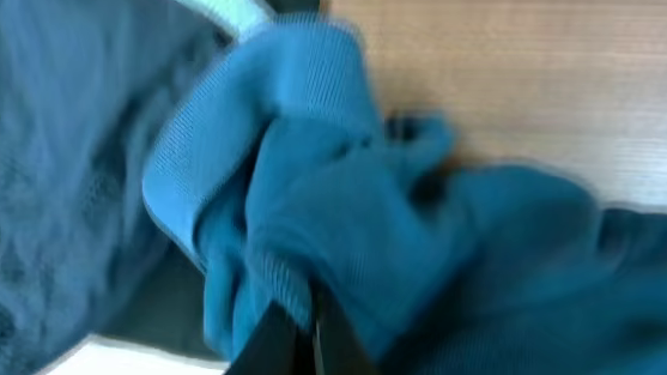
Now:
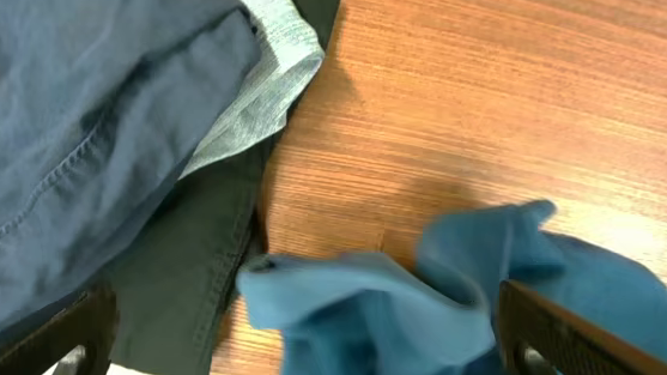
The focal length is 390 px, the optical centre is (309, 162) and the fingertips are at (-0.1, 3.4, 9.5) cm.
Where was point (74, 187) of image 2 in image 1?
[99, 218]
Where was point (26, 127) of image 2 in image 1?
[54, 172]
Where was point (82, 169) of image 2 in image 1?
[101, 205]
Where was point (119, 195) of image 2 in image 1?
[136, 218]
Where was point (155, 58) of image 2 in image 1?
[141, 95]
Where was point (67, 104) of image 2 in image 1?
[79, 148]
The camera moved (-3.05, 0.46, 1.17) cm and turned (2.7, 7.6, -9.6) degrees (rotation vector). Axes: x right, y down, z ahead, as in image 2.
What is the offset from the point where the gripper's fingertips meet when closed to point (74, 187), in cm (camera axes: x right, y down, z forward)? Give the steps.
Match in image 1: (99, 218)
Lens distortion: small
With the camera's turn undone = (99, 218) rotated by (-2.7, -7.6, 9.6) degrees = (16, 199)
Parallax in x = 16 − 74 = -58 px
Pixels from centre = 16 − 309 = -293 px
Depth = (focal length × move right − pixels from centre × move ahead) ÷ parallax = (390 × (-3.05) − (-293) × 1.17) ÷ (-58) = (-1189.5 − (-342.81)) ÷ (-58) = -846.69 ÷ (-58) = 14.6 cm
Right of the camera = (x − centre x) × depth ÷ focal length = (74 − 309) × 14.6 ÷ 390 = -8.8 cm
Down from the camera = (y − centre y) × depth ÷ focal length = (187 − 162) × 14.6 ÷ 390 = 0.9 cm
Offset = (right, down, depth) − fingertips = (-8.8, 0.9, 14.6) − (-0.1, 3.4, 9.5) = (-8.7, -2.5, 5.1) cm
Between the fingers? no
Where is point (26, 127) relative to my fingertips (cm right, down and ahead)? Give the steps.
Match in image 1: (54, 172)
Lens distortion: small
With the camera's turn undone = (54, 172) rotated by (-2.7, -7.6, 9.6) degrees = (-26, 141)
Parallax in x = -26 − 26 = -52 px
Pixels from centre = -26 − 309 = -335 px
Depth = (focal length × move right − pixels from centre × move ahead) ÷ parallax = (390 × (-3.05) − (-335) × 1.17) ÷ (-52) = (-1189.5 − (-391.95)) ÷ (-52) = -797.55 ÷ (-52) = 15.3 cm
Right of the camera = (x − centre x) × depth ÷ focal length = (26 − 309) × 15.3 ÷ 390 = -11.1 cm
Down from the camera = (y − centre y) × depth ÷ focal length = (127 − 162) × 15.3 ÷ 390 = -1.4 cm
Offset = (right, down, depth) − fingertips = (-11.1, -1.4, 15.3) − (-0.1, 3.4, 9.5) = (-11.0, -4.8, 5.8) cm
Between the fingers? no
